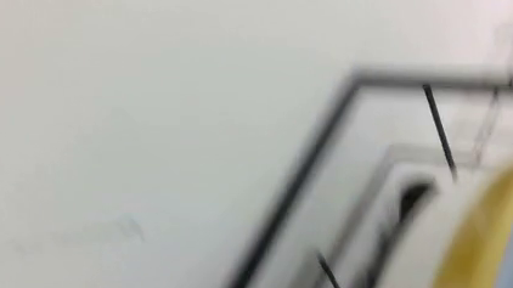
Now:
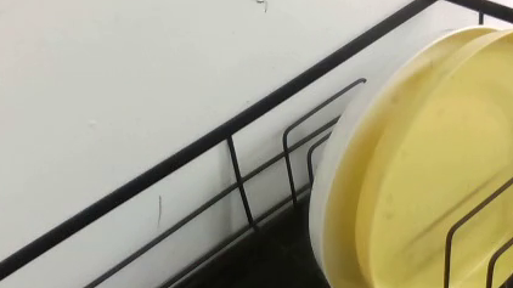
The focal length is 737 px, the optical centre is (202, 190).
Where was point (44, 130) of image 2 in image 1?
out of view
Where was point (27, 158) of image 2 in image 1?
out of view
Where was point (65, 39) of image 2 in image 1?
out of view
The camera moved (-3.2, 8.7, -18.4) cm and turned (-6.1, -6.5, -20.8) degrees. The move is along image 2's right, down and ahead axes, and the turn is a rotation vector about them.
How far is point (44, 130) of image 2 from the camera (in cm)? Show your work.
Match in image 1: out of view, so can't triangulate
Estimated depth ~ 41.4 cm
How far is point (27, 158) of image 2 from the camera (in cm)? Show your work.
Match in image 1: out of view, so can't triangulate
Estimated depth ~ 41.8 cm
